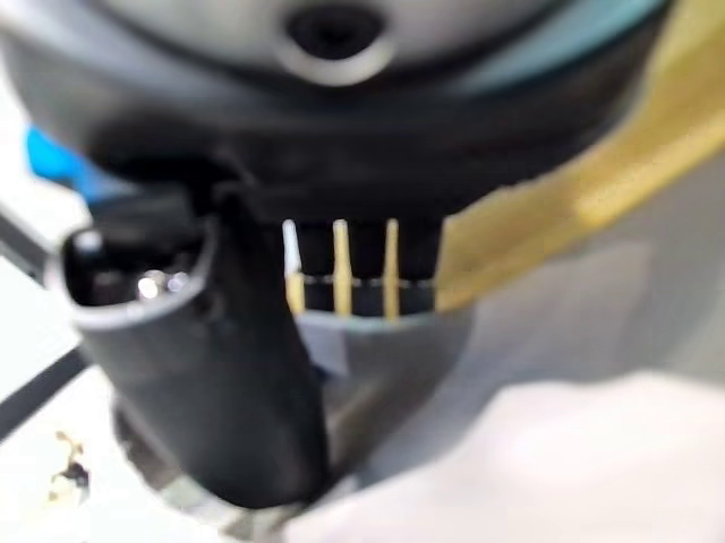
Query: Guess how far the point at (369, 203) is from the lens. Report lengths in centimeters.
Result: The point at (369, 203) lies at roughly 6.7 cm from the camera.
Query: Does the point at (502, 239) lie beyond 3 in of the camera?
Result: yes
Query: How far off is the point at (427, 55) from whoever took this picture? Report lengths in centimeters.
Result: From where the picture was taken, the point at (427, 55) is about 4.3 cm away.
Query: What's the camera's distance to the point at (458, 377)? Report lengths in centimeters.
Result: The point at (458, 377) sits 13.5 cm from the camera.
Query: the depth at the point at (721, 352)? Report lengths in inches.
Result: Relative to the camera, the point at (721, 352) sits at a depth of 4.0 in.
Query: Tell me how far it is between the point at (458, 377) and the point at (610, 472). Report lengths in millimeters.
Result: distance from the point at (458, 377) to the point at (610, 472) is roughly 53 mm
